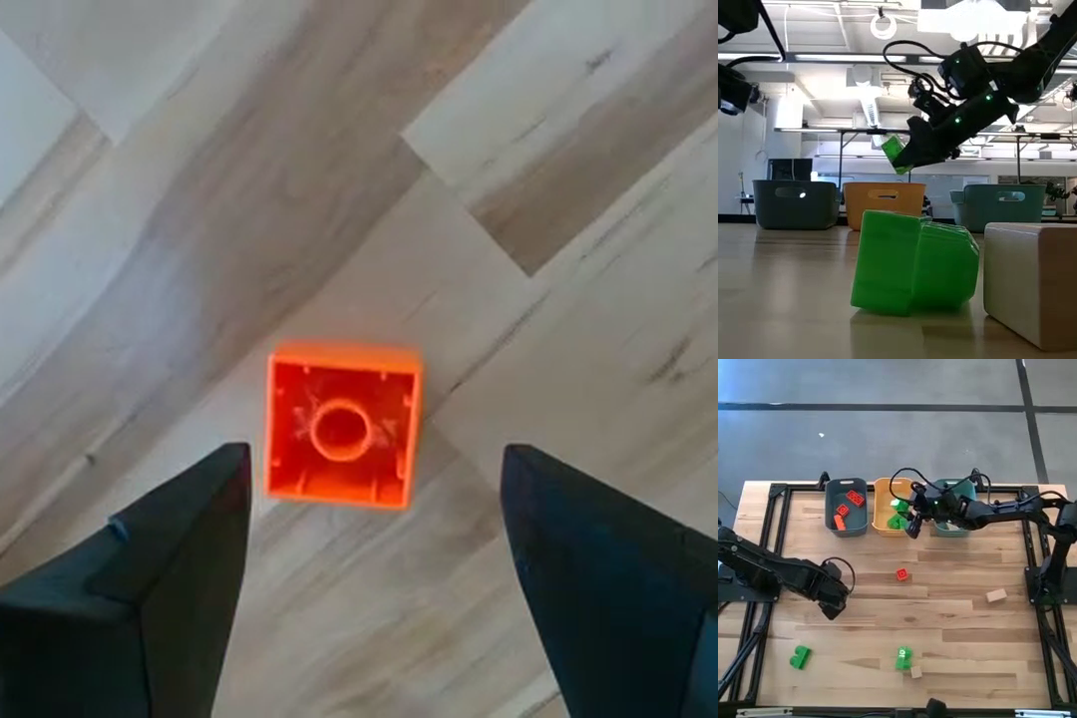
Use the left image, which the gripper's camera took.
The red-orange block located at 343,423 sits 0.034 meters from the gripper's fingertips.
